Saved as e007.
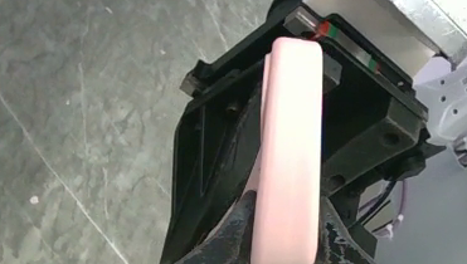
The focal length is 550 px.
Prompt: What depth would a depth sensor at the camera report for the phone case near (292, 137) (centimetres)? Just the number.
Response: 11.1

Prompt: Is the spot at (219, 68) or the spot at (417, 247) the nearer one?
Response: spot at (219, 68)

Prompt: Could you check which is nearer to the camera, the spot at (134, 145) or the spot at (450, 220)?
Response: spot at (134, 145)

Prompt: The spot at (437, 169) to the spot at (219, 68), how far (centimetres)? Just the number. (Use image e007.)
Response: 68.0

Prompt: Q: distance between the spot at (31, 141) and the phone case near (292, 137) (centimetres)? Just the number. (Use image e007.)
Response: 39.0

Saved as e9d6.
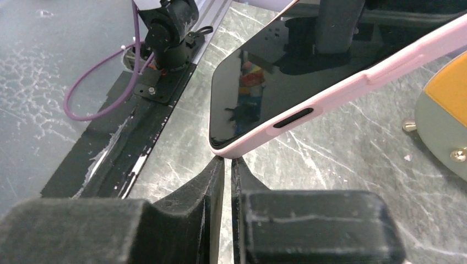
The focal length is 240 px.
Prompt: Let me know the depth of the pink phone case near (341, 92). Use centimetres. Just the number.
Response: 9.3

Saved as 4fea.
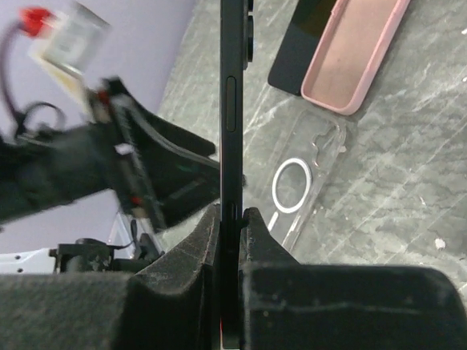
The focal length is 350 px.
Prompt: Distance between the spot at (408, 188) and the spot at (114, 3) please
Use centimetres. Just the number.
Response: 62.8

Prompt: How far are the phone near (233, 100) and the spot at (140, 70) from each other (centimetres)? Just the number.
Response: 65.5

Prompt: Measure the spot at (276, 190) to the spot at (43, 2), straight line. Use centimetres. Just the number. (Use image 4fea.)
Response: 54.2

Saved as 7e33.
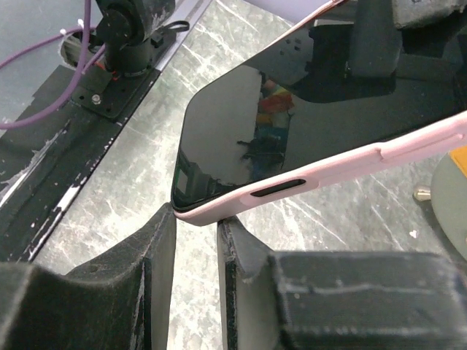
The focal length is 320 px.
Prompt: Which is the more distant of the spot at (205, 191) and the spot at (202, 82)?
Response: spot at (202, 82)

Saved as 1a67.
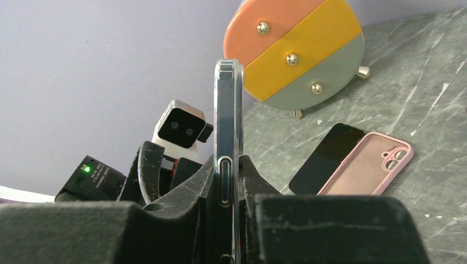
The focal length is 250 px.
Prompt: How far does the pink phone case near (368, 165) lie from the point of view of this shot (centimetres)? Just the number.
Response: 35.1

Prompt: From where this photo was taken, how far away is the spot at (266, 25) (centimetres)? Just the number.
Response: 40.3

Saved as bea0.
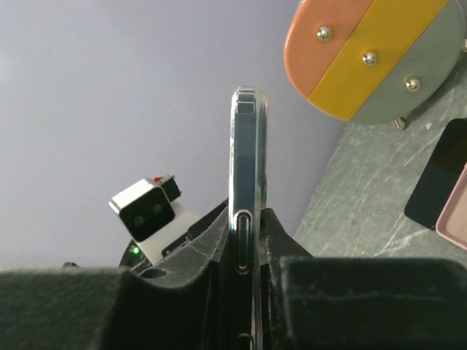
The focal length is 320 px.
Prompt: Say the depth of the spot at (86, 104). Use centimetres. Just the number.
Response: 76.6

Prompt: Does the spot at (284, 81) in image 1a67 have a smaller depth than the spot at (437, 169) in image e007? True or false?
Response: true

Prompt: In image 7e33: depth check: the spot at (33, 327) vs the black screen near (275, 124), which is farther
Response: black screen near (275, 124)

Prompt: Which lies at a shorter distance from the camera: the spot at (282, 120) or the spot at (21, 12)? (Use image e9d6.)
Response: spot at (282, 120)

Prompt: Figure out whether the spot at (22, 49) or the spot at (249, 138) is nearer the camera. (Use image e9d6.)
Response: spot at (249, 138)

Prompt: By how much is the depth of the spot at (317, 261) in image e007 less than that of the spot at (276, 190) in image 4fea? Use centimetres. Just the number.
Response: 26.5

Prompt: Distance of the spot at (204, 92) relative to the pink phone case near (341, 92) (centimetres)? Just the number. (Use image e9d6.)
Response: 39.1

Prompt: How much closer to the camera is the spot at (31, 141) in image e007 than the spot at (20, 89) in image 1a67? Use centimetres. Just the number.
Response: 16.2

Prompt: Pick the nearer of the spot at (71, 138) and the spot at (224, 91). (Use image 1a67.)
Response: spot at (224, 91)

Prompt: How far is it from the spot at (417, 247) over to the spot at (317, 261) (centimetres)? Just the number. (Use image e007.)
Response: 67.3

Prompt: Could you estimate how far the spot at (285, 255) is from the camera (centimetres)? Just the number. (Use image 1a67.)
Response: 3.0

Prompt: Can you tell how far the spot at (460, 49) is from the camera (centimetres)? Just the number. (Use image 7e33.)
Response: 8.4

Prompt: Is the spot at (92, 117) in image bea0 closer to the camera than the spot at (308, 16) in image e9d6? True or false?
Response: false

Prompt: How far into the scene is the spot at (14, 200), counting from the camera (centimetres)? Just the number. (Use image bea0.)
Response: 79.8

